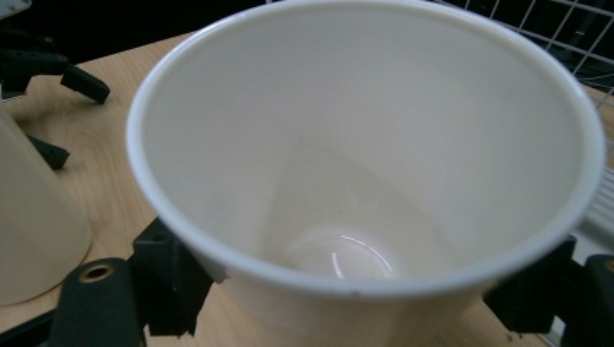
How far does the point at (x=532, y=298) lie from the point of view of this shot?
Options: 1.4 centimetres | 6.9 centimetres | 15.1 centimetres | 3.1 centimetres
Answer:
6.9 centimetres
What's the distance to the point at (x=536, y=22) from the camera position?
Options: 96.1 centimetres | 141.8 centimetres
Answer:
141.8 centimetres
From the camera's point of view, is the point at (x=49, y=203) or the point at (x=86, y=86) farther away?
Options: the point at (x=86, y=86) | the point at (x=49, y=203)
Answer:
the point at (x=86, y=86)
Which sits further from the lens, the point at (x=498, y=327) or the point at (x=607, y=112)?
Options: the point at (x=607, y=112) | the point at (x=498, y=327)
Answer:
the point at (x=607, y=112)
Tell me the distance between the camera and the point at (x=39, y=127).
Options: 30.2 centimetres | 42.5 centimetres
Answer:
30.2 centimetres
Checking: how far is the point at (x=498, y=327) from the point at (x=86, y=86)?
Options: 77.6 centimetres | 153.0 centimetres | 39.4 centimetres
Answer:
39.4 centimetres
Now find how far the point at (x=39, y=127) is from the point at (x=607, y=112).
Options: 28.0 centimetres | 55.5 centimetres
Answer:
55.5 centimetres
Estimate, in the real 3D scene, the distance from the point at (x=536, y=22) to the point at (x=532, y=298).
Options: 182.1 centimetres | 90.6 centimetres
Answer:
182.1 centimetres
